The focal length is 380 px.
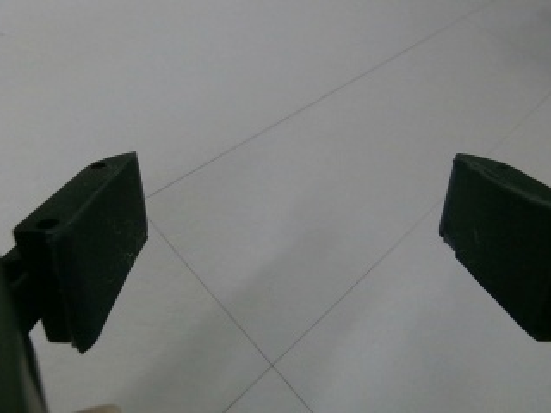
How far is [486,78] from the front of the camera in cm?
26.3

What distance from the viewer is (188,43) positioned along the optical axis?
0.25 meters

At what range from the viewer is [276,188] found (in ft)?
0.61

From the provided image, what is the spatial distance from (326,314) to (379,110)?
0.447ft

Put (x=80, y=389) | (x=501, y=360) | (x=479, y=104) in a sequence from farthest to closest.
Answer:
(x=479, y=104), (x=501, y=360), (x=80, y=389)

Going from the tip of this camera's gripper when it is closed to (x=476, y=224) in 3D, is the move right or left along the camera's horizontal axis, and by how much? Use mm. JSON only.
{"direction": "right", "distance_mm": 44}

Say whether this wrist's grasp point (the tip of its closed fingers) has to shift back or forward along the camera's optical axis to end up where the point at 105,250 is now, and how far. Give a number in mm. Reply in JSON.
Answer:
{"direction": "back", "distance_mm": 28}

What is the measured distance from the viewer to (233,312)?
5.85 inches

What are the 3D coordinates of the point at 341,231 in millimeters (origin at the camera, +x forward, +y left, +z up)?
(176, -31, -12)

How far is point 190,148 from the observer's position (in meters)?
0.20

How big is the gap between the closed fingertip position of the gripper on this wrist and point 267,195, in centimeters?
7.6

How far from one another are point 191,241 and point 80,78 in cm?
13.1

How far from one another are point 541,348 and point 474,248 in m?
0.10

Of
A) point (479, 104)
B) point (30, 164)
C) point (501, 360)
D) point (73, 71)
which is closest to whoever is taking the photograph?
point (501, 360)

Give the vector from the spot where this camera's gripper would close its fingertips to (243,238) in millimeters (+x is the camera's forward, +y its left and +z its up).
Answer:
(61, 18, -19)

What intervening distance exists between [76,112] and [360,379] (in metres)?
0.19

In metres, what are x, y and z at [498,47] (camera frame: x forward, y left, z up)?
(0.291, -0.174, 0.124)

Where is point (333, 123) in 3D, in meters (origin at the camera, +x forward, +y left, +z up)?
(0.220, -0.034, 0.049)

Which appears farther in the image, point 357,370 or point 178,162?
point 178,162

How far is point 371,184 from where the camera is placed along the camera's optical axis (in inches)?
7.66

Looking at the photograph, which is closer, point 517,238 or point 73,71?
point 517,238

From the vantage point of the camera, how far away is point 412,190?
0.20 metres

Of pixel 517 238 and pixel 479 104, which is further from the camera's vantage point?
pixel 479 104

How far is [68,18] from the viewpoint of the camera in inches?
9.87

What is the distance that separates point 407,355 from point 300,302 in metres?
0.05

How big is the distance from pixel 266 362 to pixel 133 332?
0.168 feet

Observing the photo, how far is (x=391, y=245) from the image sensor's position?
17.4 cm
